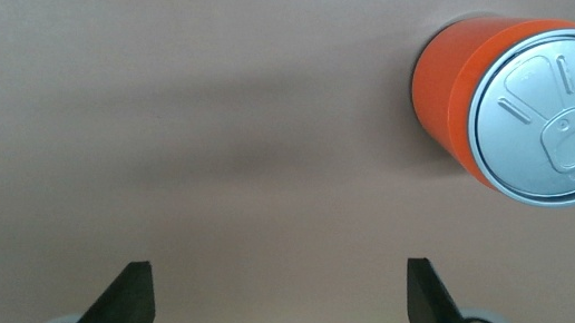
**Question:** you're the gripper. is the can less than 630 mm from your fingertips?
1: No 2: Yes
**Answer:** 2

